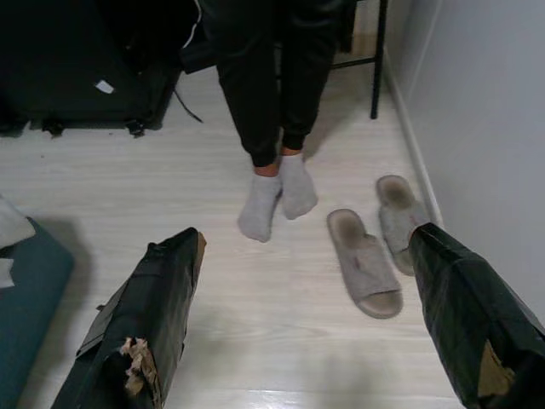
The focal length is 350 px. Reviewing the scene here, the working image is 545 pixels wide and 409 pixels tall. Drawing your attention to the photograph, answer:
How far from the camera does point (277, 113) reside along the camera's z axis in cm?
74.5

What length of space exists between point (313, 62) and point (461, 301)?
2.245ft

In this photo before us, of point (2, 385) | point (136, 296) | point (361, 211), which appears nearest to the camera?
point (136, 296)

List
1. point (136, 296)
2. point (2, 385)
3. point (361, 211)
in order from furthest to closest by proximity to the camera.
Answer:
1. point (361, 211)
2. point (2, 385)
3. point (136, 296)

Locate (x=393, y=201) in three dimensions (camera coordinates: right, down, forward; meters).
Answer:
(0.303, 0.004, 0.863)

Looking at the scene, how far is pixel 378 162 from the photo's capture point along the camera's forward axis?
970mm

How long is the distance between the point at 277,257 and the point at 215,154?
39.0 cm

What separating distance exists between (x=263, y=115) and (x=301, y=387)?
54.9cm

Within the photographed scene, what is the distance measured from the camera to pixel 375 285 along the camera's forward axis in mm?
721

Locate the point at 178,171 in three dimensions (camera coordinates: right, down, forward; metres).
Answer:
(-0.278, -0.082, 1.006)

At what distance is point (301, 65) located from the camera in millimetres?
689

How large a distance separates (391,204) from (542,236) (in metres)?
0.411

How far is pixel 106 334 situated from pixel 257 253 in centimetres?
78.2

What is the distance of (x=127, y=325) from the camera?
0.065 metres

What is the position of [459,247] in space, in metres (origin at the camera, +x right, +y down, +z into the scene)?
(0.047, 0.012, 0.087)

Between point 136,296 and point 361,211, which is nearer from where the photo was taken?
point 136,296

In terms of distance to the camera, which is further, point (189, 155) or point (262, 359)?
point (189, 155)

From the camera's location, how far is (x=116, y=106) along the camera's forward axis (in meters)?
1.021

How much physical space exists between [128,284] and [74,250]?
0.954 metres

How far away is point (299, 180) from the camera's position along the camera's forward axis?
894 millimetres

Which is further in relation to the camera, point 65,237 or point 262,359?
point 65,237

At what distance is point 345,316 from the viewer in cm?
73.6

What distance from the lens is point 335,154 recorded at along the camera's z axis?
1.000 metres
